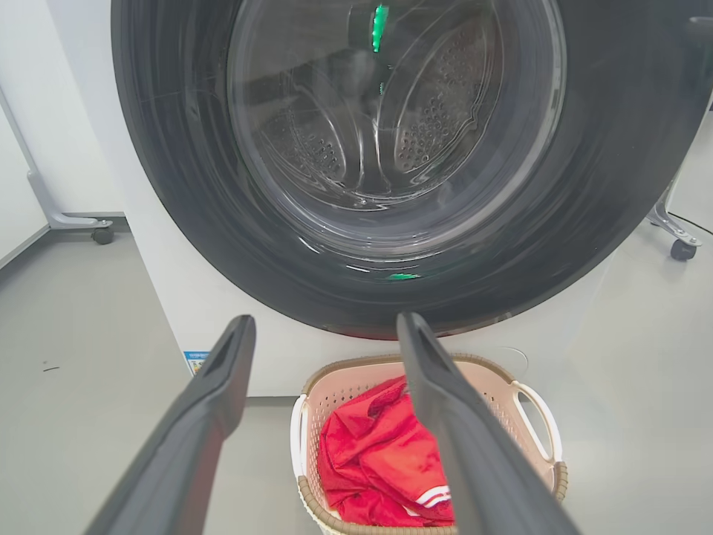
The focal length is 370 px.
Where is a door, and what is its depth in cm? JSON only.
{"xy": [180, 185], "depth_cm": 35.8}
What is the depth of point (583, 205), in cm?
30.9
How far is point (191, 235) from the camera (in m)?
0.389
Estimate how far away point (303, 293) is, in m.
0.419
